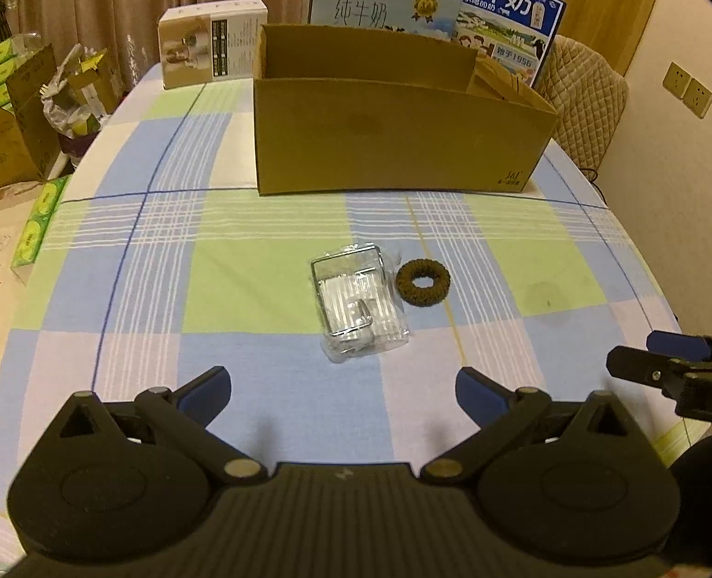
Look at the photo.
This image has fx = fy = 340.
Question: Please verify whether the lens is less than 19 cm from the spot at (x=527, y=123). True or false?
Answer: False.

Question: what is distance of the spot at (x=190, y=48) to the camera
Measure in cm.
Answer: Its depth is about 40 cm.

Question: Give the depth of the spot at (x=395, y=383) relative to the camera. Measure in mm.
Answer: Maybe 241 mm.

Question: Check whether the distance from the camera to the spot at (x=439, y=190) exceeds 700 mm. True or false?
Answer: False.

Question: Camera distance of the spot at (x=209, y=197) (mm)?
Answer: It's roughly 322 mm from the lens.

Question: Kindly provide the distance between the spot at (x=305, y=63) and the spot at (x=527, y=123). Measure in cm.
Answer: I'd say 30 cm.

